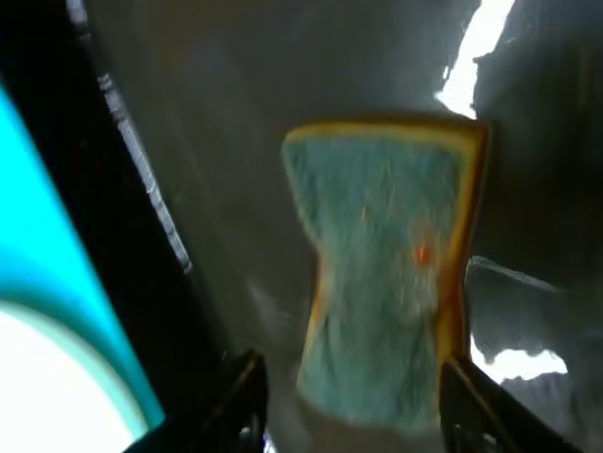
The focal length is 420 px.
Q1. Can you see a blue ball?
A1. no

Q2. Point to a green-and-yellow sponge.
A2. [380, 245]

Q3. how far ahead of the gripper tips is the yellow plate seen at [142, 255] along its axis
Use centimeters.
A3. The camera can't see the yellow plate from here.

